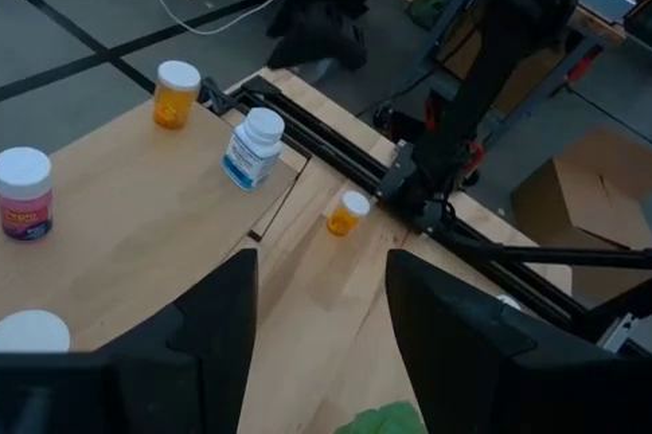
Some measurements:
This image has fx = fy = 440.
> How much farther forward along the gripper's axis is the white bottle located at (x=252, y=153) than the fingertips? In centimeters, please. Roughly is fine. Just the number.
34
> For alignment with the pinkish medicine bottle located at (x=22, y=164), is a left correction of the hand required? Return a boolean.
true
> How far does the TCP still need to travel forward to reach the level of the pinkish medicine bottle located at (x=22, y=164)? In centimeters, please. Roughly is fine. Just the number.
21
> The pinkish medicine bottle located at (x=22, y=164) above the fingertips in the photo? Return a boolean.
true
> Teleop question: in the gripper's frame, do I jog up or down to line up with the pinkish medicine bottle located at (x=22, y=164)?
down
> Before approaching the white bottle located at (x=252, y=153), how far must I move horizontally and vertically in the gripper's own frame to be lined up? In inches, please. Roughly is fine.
left by 2; down by 2
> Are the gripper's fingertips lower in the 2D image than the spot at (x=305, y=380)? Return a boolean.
false
